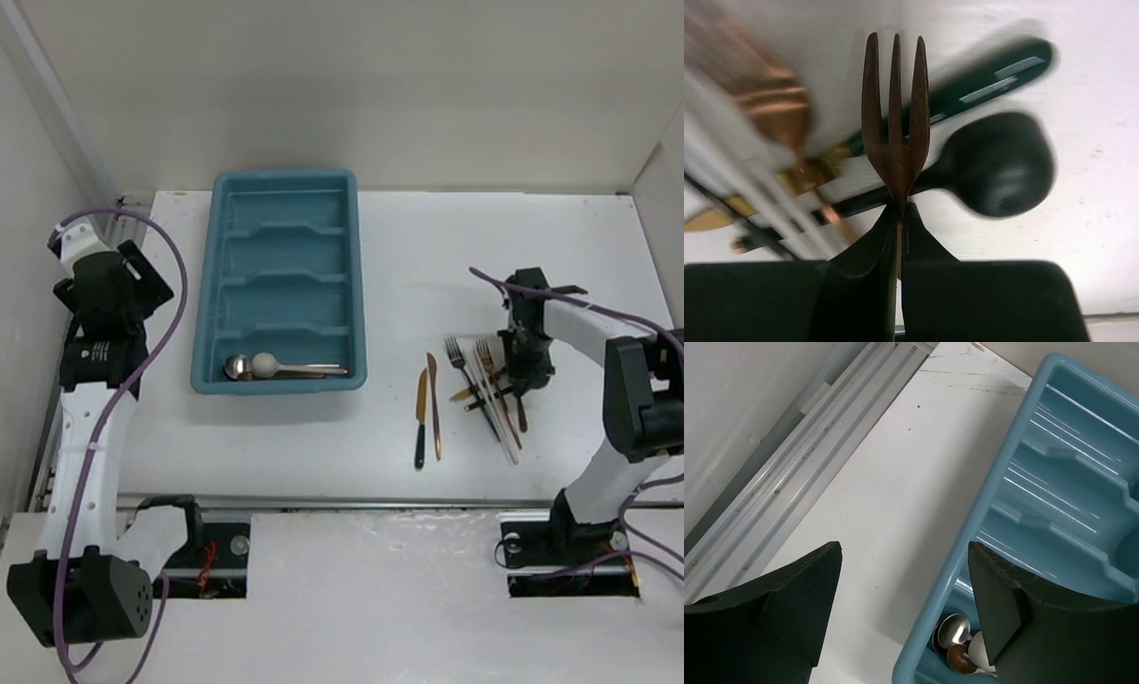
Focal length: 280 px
Looking through the camera, the black spoon seen at 1005,168 is about 11.3 cm away.
Measured in 3D, the distance from the copper spoon seen at 777,107 to the copper-brown fork seen at 896,128 is 4.4 cm.
The estimated depth of the surface at 1018,123 from the camera is 11.3 cm.
The distance between the lens and the dark-handled knife seen at 989,74 is 9.9 cm.
Along the optical axis, the surface at 1026,233 is offset behind the copper spoon seen at 777,107 by 7.8 cm.
Checking the surface at 821,182 against the surface at 988,249, the farther from the camera turns out to be the surface at 988,249.
In this image, the depth of the copper-brown fork seen at 896,128 is roughly 10.6 cm.
Measured from the camera, the closer of the surface at 1106,61 and the surface at 1111,130 is the surface at 1106,61.
